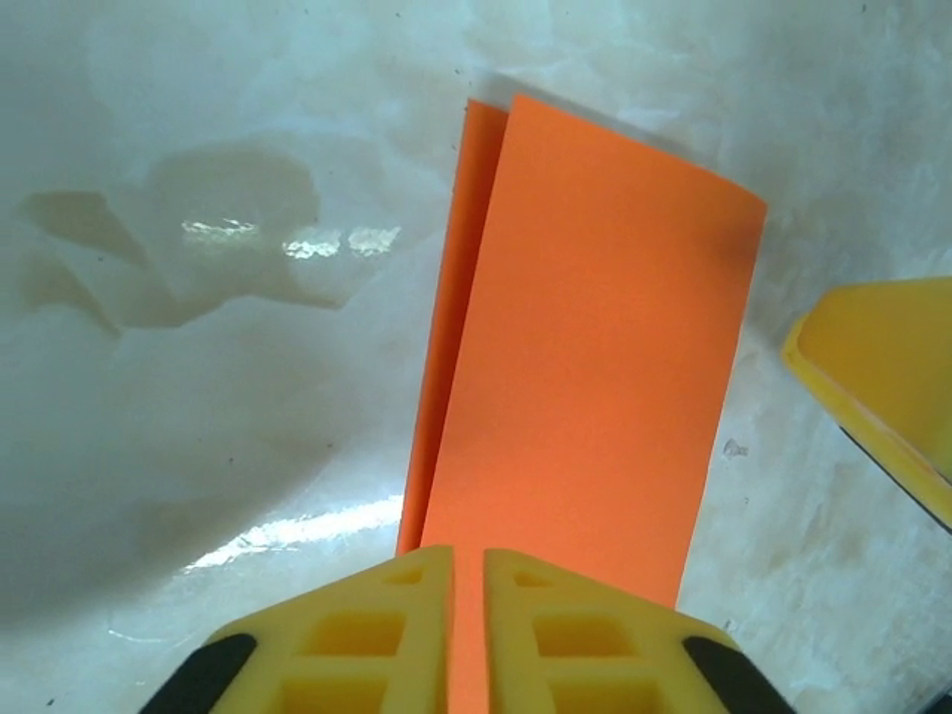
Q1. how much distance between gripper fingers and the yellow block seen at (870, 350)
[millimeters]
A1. 81 millimeters

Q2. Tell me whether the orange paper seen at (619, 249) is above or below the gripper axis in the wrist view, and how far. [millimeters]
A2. 36 millimeters up

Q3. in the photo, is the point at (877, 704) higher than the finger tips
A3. no

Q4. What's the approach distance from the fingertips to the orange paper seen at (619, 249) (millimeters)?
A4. 64 millimeters

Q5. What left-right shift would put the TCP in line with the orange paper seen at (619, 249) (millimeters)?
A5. 34 millimeters to the right

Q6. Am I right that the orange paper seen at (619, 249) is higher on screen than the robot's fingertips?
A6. yes

